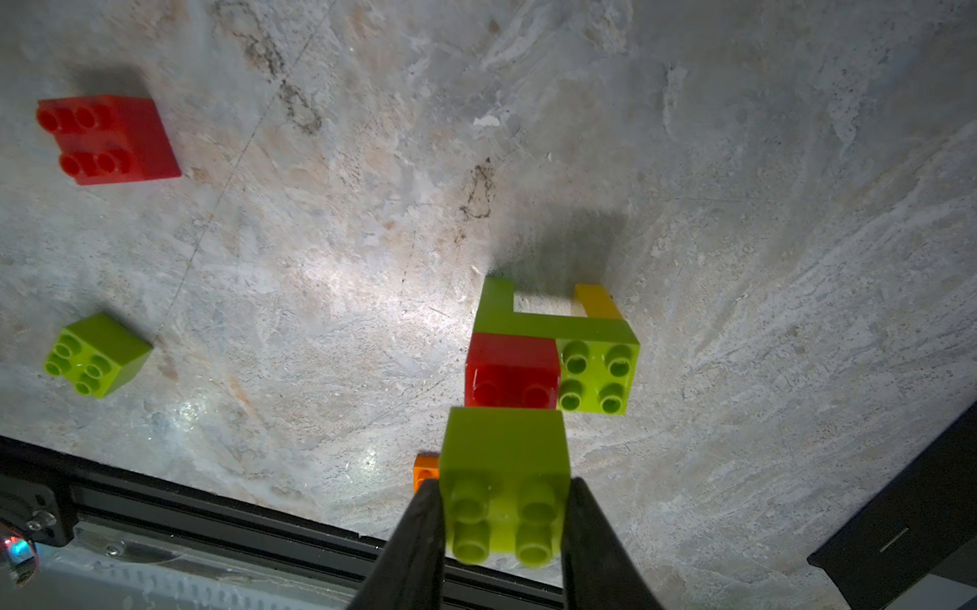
toward the red brick @ x=509, y=365, the camera-relative depth direction for the yellow leg @ x=595, y=302: closer
Relative to the gripper, the yellow leg @ x=595, y=302 is on the right.
the depth move for the lime green square brick @ x=506, y=444 to reach the yellow leg @ x=595, y=302, relative to the camera, is farther
In this shot, the vertical image direction of the lime green square brick @ x=506, y=444 with respect to the yellow leg @ x=595, y=302 is down.
